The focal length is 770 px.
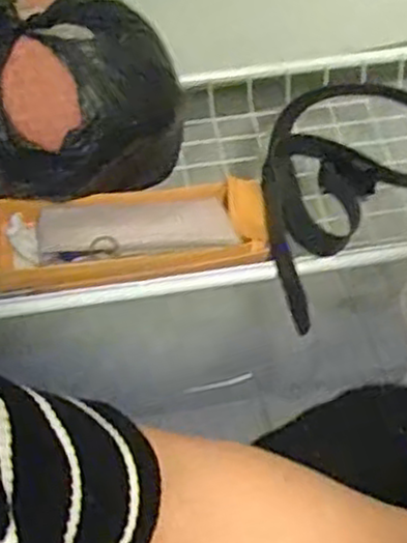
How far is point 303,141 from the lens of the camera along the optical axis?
94.7 cm

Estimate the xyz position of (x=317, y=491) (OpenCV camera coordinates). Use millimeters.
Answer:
(59, 113, 400)

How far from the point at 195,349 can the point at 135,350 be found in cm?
7.8

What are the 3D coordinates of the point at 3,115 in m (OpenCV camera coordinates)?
(-0.182, -0.143, 0.702)

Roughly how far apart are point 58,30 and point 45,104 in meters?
0.078

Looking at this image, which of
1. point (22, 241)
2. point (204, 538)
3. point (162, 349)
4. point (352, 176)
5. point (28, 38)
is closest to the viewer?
point (204, 538)

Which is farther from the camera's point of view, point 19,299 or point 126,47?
point 19,299

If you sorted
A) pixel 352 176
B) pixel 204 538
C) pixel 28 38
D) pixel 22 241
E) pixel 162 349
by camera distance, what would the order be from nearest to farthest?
pixel 204 538, pixel 28 38, pixel 22 241, pixel 352 176, pixel 162 349

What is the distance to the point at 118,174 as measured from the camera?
81.6 centimetres

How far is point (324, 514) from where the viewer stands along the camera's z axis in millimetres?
389

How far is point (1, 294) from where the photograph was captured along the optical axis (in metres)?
0.809

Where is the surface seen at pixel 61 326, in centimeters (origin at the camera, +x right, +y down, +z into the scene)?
(-17.9, 7.0, 98.3)

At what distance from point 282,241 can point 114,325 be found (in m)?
0.268

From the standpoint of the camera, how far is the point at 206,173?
95.9 centimetres

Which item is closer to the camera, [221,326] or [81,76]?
[81,76]

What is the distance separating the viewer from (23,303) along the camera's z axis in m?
0.822

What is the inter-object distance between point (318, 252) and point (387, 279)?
19.2cm

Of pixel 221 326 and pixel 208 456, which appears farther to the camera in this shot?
pixel 221 326

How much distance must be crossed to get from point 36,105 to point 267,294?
40.0 cm

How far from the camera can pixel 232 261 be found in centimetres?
82.8

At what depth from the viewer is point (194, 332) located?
1001 millimetres

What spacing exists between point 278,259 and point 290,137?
19.8 cm

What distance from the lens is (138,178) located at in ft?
2.774
